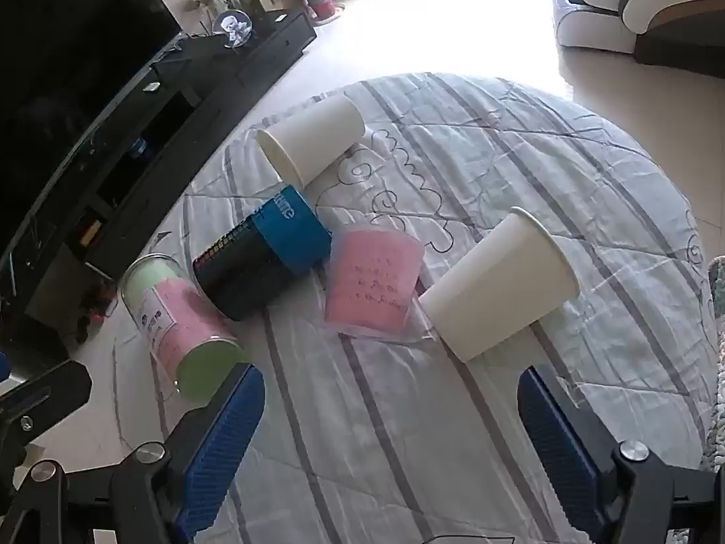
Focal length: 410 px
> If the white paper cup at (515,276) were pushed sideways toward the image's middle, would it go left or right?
Left
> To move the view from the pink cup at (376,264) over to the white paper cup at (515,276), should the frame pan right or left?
Right
